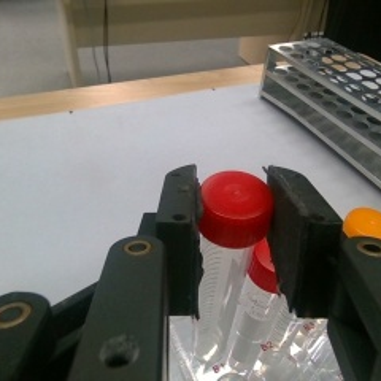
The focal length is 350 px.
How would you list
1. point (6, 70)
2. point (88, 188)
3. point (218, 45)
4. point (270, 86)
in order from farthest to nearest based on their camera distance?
point (218, 45)
point (6, 70)
point (270, 86)
point (88, 188)

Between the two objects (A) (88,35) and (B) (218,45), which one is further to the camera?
(B) (218,45)

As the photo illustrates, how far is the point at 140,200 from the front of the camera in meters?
0.32

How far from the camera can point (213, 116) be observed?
1.447ft

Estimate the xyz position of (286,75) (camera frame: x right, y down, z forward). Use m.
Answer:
(0.121, -0.145, 0.432)

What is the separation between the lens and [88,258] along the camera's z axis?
0.883 feet

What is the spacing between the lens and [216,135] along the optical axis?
0.41m

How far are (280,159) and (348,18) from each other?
1.30 m

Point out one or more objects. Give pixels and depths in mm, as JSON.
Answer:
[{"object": "red-capped tube", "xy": [235, 208], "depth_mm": 96}]

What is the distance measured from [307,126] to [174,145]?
6.41 inches

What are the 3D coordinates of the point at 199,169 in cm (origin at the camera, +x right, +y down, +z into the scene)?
(0.9, -2.2, 36.0)

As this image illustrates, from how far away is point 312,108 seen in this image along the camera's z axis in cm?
41.9

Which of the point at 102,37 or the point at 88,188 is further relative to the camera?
the point at 102,37

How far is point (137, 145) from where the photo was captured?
384 mm

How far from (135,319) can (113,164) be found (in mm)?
315

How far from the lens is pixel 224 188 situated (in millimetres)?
103

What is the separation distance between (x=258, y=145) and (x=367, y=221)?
26.3cm

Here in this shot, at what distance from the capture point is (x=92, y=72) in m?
1.70
